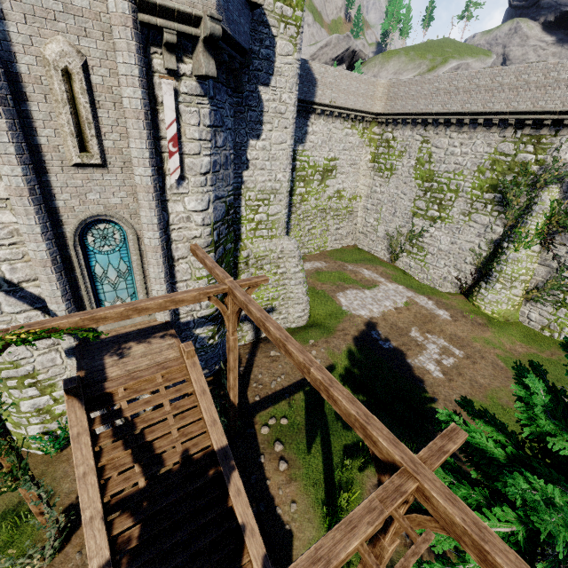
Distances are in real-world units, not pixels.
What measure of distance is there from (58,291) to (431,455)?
398 inches

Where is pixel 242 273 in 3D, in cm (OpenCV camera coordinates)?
(-232, -57, 1595)

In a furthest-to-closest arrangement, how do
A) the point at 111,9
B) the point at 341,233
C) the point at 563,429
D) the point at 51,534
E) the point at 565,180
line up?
the point at 341,233, the point at 565,180, the point at 51,534, the point at 111,9, the point at 563,429

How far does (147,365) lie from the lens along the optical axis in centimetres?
881

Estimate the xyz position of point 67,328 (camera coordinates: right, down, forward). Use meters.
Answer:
(-4.25, 0.88, 5.57)

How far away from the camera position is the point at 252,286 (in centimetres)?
864

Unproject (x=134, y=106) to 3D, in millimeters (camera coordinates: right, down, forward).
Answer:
(-4011, -4749, 7617)

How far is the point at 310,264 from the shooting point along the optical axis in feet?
86.8

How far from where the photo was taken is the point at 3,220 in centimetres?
756

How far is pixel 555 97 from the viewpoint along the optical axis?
17172mm

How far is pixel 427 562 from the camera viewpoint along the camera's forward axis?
540 centimetres

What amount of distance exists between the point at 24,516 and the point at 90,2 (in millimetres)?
15138

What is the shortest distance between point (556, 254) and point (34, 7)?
26867mm

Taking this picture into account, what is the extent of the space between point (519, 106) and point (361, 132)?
490 inches

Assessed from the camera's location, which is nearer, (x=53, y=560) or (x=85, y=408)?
(x=85, y=408)

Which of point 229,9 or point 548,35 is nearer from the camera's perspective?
point 229,9

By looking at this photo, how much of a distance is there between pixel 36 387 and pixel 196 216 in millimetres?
8108

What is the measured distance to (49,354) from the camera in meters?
9.60

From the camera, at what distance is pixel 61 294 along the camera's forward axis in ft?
28.0

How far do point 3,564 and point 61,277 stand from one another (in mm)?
7512

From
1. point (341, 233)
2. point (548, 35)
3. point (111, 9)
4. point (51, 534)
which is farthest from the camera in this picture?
point (548, 35)

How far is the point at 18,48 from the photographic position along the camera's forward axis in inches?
254

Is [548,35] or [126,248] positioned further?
[548,35]
